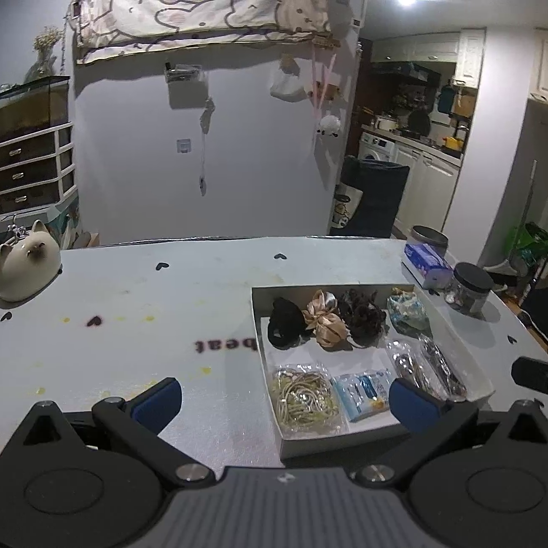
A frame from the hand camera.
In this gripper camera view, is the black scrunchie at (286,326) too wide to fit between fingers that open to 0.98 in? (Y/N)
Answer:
Y
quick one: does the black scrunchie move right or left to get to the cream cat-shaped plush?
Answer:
left
